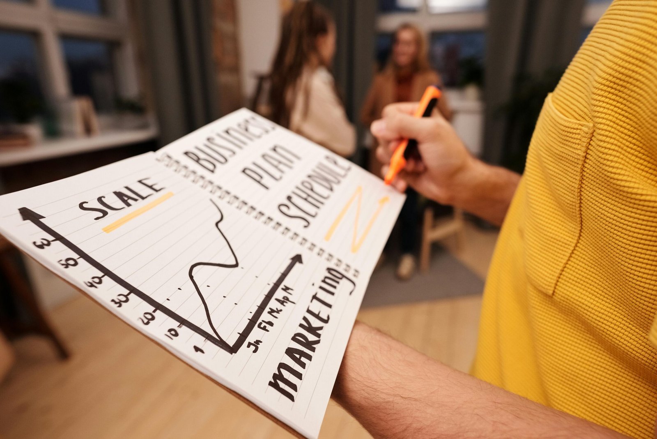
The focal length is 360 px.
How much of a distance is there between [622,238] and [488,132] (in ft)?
8.58

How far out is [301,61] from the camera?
1.61 metres

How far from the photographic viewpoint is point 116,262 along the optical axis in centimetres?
25

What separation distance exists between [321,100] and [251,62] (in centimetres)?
138

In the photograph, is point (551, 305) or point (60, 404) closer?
point (551, 305)

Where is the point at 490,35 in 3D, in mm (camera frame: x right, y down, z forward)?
(1094, -1244, 2428)

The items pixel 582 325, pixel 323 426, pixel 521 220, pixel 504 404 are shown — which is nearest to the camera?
pixel 504 404

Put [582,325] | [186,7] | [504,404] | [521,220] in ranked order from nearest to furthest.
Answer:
[504,404], [582,325], [521,220], [186,7]

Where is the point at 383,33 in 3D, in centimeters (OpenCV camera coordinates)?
(44, -149, 287)

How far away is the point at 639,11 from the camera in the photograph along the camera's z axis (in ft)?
0.81

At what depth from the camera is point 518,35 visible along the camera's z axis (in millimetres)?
2357

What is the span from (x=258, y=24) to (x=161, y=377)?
7.86 ft

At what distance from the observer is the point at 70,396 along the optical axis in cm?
119

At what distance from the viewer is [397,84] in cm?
228

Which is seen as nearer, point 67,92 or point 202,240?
point 202,240

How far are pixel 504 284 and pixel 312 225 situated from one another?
0.23 m

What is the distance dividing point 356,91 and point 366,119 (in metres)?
0.45

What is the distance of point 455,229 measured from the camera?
7.13 feet

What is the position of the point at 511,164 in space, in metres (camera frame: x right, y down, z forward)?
(1.21, -0.37, 2.38)

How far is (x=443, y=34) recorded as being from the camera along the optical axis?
9.36ft

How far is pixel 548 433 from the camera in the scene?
0.22m

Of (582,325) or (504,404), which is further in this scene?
(582,325)

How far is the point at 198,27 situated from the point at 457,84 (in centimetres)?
202
